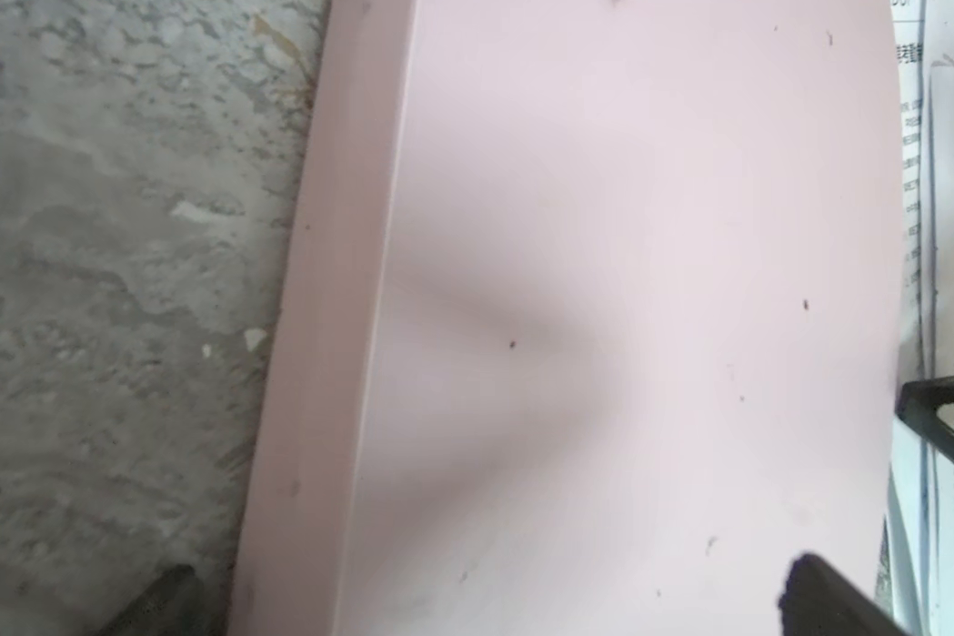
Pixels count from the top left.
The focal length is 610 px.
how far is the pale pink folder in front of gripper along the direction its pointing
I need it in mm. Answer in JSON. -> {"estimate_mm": 39}
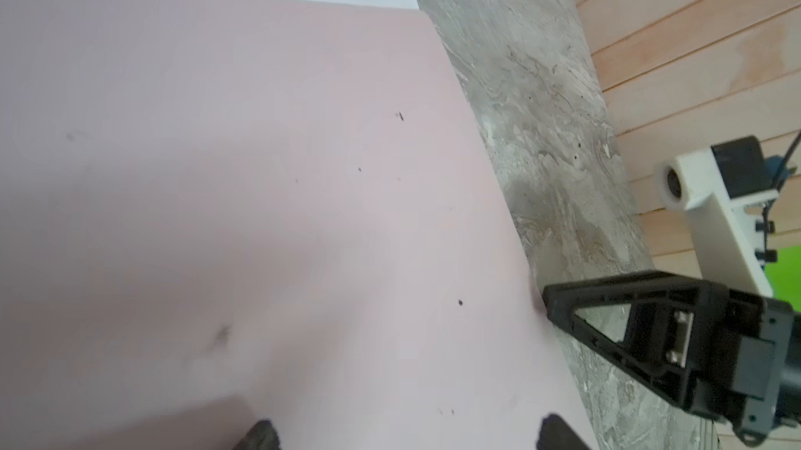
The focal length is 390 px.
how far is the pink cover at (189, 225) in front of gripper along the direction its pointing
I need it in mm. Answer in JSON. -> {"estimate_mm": 37}
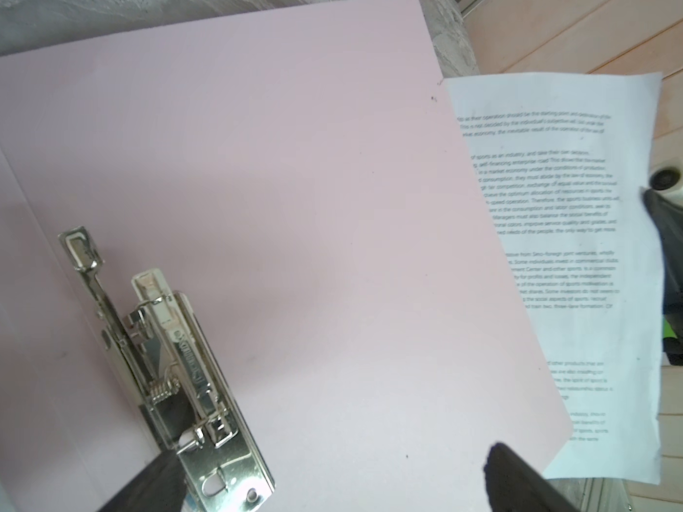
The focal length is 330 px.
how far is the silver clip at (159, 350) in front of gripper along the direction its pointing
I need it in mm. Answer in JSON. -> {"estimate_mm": 50}
